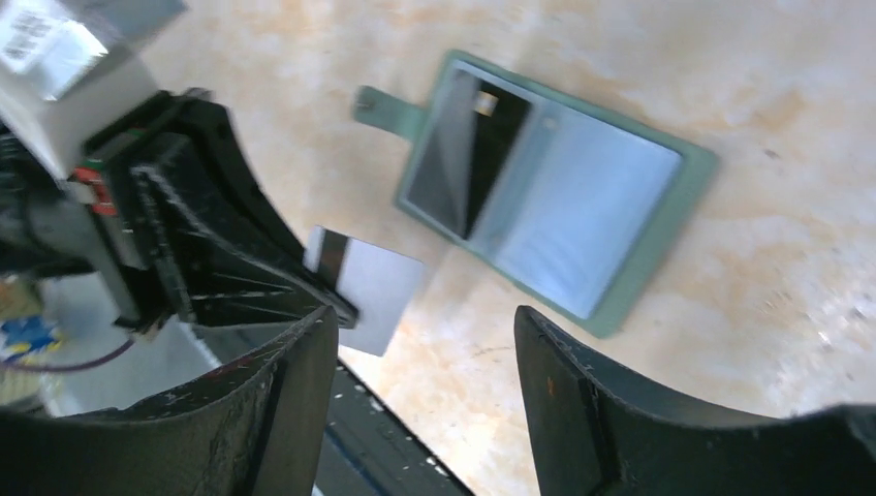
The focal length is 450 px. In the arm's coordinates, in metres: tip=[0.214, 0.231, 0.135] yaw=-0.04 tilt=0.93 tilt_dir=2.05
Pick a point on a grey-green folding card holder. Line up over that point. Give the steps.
Grey-green folding card holder: at (549, 183)
Where the gripper would land: (546, 272)
Offset right in the image: about 0.000 m
Offset up in the image: about 0.048 m
Image right, in the arm's axes = (cos(yaw), sin(yaw)) = (cos(-0.04), sin(-0.04)) = (0.999, -0.040)
Image up, in the arm's axes = (-sin(yaw), cos(yaw)) = (0.040, 0.999)
Move = offset right * image right + offset up * image up = 0.000 * (0.999, -0.040) + 0.048 * (0.040, 0.999) = (0.002, 0.048) m
New position = tip + move = (0.214, 0.231) + (0.002, 0.048) = (0.216, 0.279) m
Length of the move = sqrt(0.002^2 + 0.048^2) = 0.048 m
Lined up already (within 0.02 m)? 0.048 >= 0.02, so no
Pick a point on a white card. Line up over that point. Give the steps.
White card: at (372, 274)
Where the gripper would land: (546, 272)
Offset right in the image: about -0.062 m
Offset up in the image: about 0.002 m
Image right, in the arm's axes = (cos(yaw), sin(yaw)) = (cos(-0.04), sin(-0.04)) = (0.999, -0.040)
Image up, in the arm's axes = (-sin(yaw), cos(yaw)) = (0.040, 0.999)
Move = offset right * image right + offset up * image up = -0.062 * (0.999, -0.040) + 0.002 * (0.040, 0.999) = (-0.062, 0.004) m
New position = tip + move = (0.214, 0.231) + (-0.062, 0.004) = (0.152, 0.235) m
Length of the move = sqrt((-0.062)^2 + 0.004^2) = 0.062 m
Lined up already (within 0.02 m)? 0.062 >= 0.02, so no
